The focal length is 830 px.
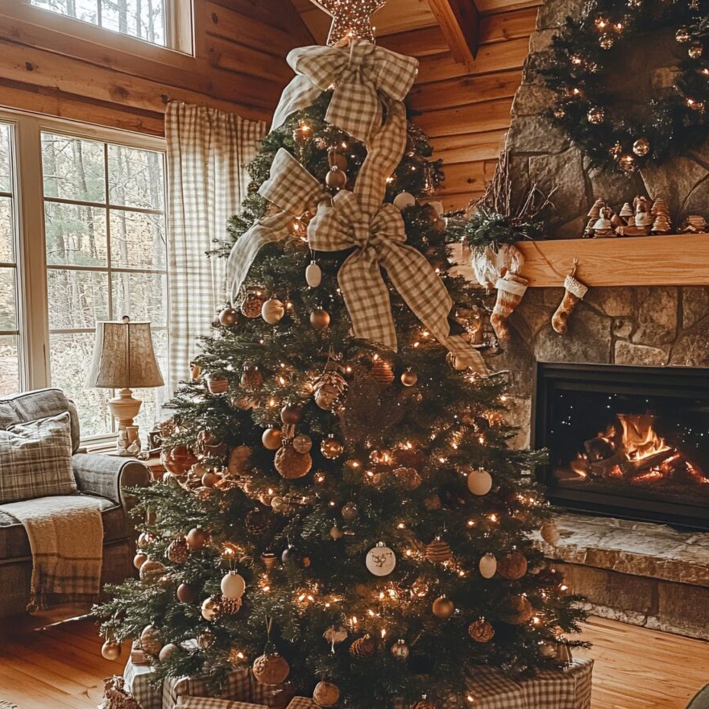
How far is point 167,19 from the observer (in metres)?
4.66

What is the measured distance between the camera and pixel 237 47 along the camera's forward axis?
4900mm

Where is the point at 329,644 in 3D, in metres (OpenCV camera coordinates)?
(-0.06, 0.76, 2.15)

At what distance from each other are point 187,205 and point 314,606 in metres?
3.02

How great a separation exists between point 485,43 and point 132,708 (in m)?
3.83

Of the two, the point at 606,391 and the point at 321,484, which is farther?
the point at 606,391

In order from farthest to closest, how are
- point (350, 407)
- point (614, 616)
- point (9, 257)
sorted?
point (9, 257), point (614, 616), point (350, 407)

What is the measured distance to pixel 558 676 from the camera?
7.55ft

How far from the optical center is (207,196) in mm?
4618

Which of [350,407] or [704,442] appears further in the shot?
[704,442]

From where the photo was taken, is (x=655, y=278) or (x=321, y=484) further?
(x=655, y=278)

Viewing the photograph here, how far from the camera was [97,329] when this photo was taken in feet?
11.9

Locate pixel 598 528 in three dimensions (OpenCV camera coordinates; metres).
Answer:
(1.03, 0.74, 3.51)

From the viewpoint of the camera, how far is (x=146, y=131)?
444 centimetres

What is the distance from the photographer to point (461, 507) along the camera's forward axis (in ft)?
7.08

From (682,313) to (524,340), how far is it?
0.69m

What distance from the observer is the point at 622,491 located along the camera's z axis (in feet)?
11.9

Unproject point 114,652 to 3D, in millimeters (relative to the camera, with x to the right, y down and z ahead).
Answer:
(-689, 853, 2352)

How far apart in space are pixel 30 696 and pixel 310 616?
107 centimetres

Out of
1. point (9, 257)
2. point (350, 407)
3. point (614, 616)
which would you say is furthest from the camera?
point (9, 257)

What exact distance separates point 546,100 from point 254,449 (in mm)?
2326

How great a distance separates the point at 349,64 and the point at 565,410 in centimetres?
218

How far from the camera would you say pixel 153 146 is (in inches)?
180
